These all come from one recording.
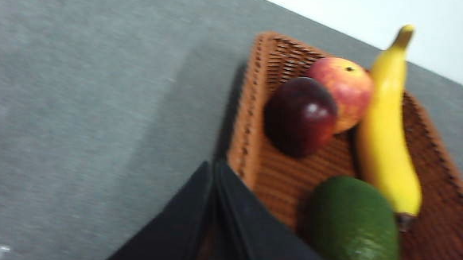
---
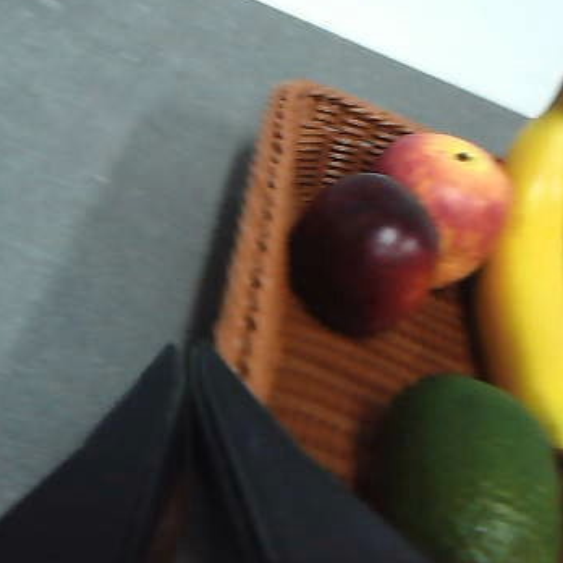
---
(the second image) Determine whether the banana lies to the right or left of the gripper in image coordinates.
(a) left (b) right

b

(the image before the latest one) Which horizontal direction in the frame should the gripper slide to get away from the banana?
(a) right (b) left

b

